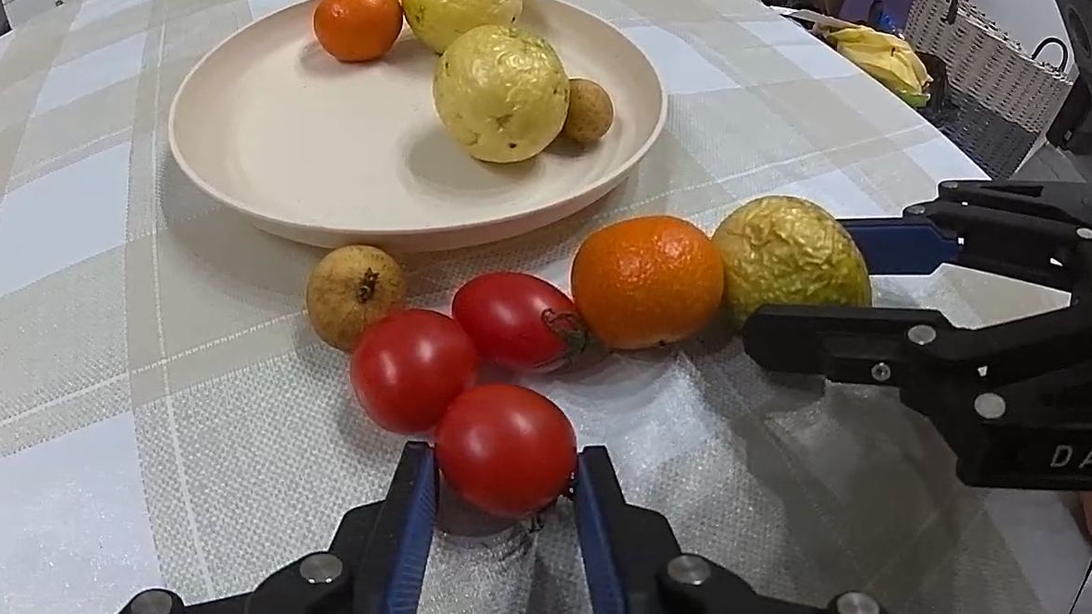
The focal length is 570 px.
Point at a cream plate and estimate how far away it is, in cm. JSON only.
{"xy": [326, 152], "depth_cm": 24.3}
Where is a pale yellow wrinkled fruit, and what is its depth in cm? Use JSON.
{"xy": [784, 248], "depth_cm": 15.7}
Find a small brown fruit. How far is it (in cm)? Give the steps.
Position in the image: (358, 286)
Endpoints: (312, 326), (390, 258)
Apparent size = sqrt((390 - 312)**2 + (326 - 258)**2) = 103 px
Actual size ~ 3.2 cm
Depth = focal length * actual size / apparent size = 570 * 3.2 / 103 = 17.7 cm
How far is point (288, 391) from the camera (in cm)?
17.3
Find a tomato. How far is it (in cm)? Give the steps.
Position in the image: (507, 448)
Endpoints: (475, 504), (537, 393)
Apparent size = sqrt((537 - 475)**2 + (504 - 393)**2) = 127 px
Actual size ~ 2.9 cm
Depth = focal length * actual size / apparent size = 570 * 2.9 / 127 = 13.0 cm
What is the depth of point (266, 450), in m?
0.16
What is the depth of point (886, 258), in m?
0.17
